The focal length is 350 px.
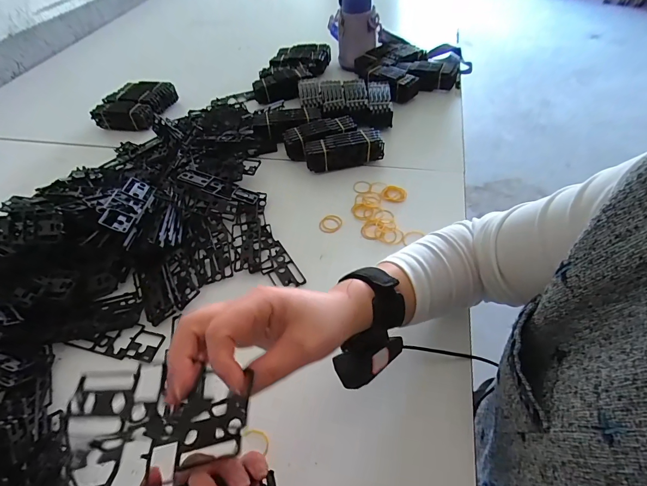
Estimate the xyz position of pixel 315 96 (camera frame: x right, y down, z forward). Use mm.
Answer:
(-16, -294, 697)

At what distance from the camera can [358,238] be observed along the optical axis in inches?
19.24

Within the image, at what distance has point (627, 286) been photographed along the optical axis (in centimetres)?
20.4

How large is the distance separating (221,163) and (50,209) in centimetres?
24.4

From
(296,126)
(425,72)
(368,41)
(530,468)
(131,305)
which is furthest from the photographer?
(368,41)

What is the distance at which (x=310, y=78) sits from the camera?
0.765m

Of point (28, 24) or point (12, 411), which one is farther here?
point (28, 24)

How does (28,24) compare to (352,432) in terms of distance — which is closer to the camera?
(352,432)

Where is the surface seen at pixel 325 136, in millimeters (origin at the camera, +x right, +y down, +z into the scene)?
(4, -183, 595)

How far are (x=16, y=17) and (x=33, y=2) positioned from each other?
0.270 feet

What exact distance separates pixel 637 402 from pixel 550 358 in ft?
0.281

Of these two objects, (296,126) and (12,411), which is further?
(296,126)

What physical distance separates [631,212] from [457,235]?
16.1cm

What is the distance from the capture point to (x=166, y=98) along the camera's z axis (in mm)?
775

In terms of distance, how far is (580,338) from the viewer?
24.1 centimetres

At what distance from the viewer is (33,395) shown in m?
0.365

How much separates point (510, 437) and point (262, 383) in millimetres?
229

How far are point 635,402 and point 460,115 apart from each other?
0.735 m

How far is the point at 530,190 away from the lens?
66.18 inches

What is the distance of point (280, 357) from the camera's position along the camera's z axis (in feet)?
0.718

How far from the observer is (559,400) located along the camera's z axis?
0.774ft

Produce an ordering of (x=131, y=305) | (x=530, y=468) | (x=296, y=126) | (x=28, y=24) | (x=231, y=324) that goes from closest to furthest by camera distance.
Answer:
(x=231, y=324)
(x=530, y=468)
(x=131, y=305)
(x=296, y=126)
(x=28, y=24)

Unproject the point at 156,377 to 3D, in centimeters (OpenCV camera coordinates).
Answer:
(-10.9, 8.7, 22.5)
